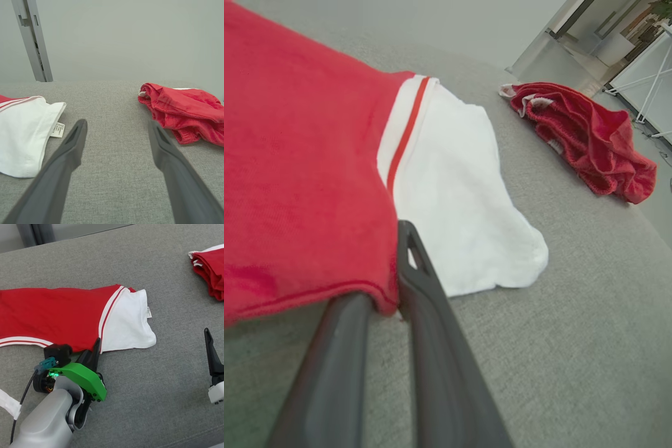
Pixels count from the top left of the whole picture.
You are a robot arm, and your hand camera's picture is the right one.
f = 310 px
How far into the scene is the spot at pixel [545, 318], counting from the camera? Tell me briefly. That's 18.7cm.
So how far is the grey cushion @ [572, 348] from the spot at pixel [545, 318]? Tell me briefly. Straight line: 2.4cm.
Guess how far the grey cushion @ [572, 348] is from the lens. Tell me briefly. Around 19.1cm.
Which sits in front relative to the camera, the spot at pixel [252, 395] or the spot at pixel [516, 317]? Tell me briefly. That's the spot at pixel [252, 395].
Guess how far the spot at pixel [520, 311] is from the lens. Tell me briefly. The camera is 17.5cm from the spot at pixel [520, 311].
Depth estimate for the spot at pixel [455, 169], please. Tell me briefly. Approximately 15.5cm.
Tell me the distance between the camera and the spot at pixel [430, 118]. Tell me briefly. Roughly 15.4cm.
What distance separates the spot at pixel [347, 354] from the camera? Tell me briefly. It's roughly 6.0cm from the lens.
